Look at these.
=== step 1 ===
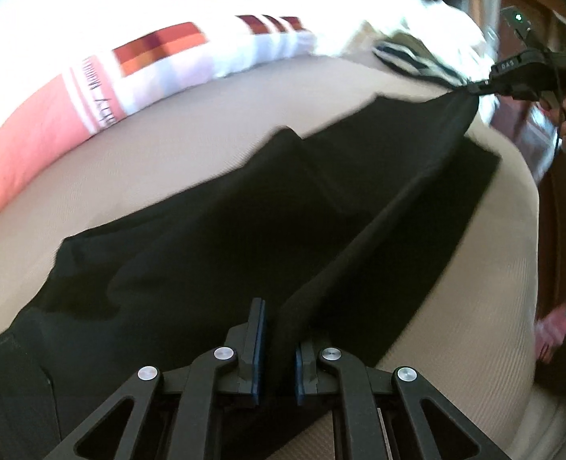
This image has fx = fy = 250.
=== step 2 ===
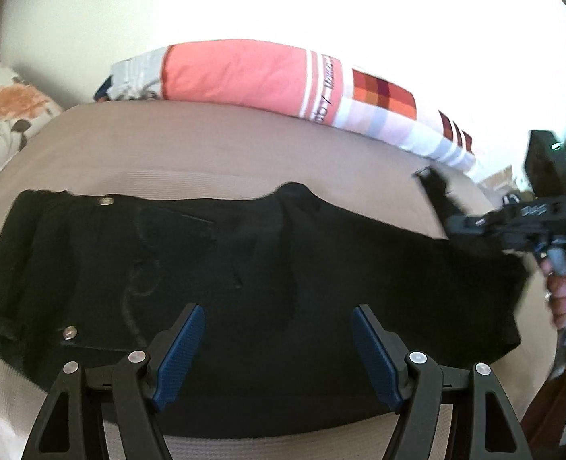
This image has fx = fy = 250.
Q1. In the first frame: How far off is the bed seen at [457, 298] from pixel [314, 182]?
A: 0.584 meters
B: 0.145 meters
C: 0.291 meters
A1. B

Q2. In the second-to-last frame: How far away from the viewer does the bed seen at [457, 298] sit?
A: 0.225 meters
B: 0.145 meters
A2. B

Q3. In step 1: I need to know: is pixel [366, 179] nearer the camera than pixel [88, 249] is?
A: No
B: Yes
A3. A

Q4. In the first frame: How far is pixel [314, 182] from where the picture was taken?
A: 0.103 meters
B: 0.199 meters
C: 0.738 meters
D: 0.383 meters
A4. B

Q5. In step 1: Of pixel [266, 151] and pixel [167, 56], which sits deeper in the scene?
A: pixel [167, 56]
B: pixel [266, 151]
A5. A

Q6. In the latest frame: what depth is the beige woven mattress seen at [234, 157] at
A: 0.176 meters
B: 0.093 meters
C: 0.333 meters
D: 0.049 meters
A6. C

